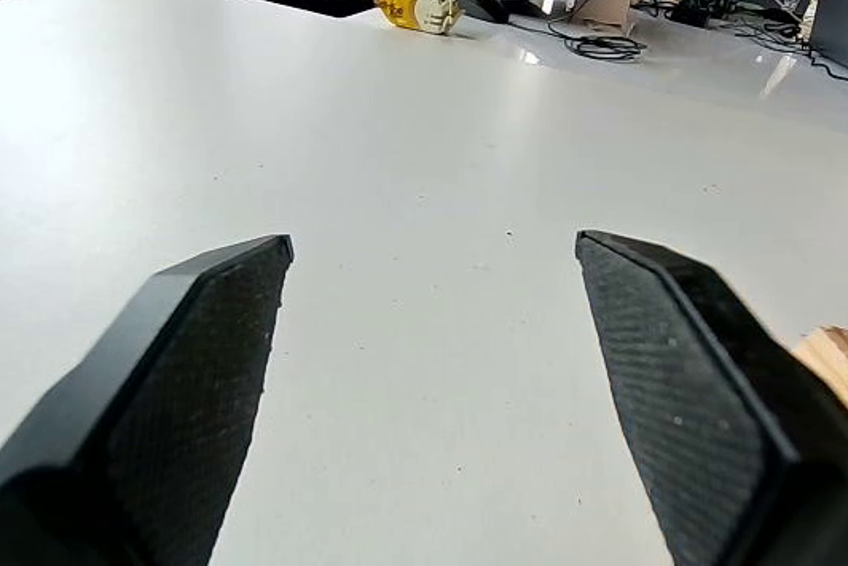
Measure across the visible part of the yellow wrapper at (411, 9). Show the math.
Actual span ≈ 10.2 cm
Edges: (376, 4), (459, 17)
Span in pixels = √((459 − 376)² + (17 − 4)²) = 84 px
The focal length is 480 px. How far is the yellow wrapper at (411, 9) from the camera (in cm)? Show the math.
Depth = focal length × actual span / span in pixels = 480 × 10.2 / 84 = 58.3 cm
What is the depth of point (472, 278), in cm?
21.7
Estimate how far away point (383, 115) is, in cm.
35.7
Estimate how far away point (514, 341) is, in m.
0.189
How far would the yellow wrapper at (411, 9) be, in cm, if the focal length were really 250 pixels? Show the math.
Depth = focal length × actual span / span in pixels = 250 × 10.2 / 84 = 30.4 cm
